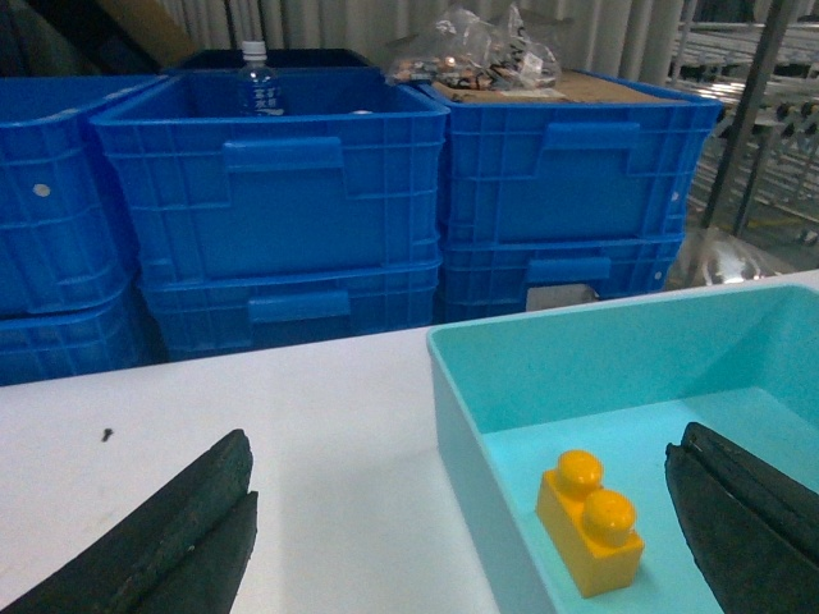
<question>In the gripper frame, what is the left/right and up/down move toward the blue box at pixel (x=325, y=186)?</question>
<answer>To center the blue box at pixel (x=325, y=186) on the tool axis, the gripper moves 9.9 cm to the left and 7.3 cm down.</answer>
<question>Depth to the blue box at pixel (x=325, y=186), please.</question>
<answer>49.8 cm from the camera.</answer>
